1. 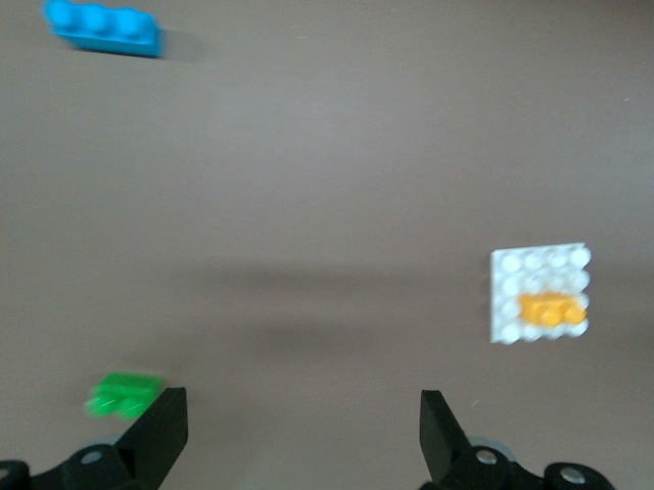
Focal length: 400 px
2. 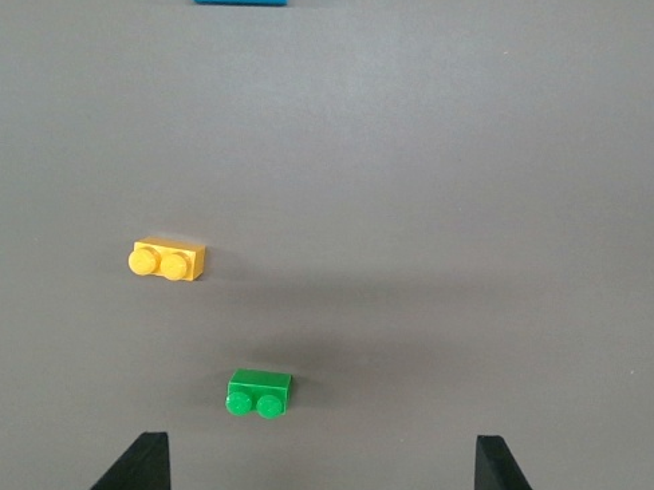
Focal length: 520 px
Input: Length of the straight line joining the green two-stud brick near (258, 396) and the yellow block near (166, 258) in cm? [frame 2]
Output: 16.9 cm
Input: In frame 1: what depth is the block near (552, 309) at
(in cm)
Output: 51.2 cm
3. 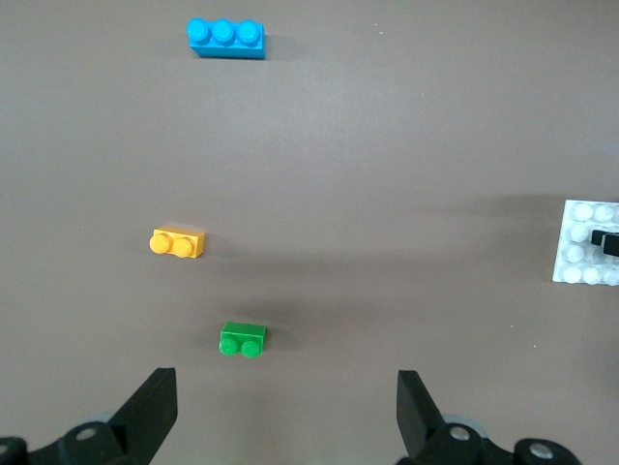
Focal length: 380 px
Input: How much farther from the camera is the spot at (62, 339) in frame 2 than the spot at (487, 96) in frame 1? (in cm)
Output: 9.6 cm
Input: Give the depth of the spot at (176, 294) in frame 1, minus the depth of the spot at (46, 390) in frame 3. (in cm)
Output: -9.9 cm
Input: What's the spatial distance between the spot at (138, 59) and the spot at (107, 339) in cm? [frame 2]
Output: 30.3 cm
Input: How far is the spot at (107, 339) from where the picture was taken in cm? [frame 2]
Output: 58.9 cm
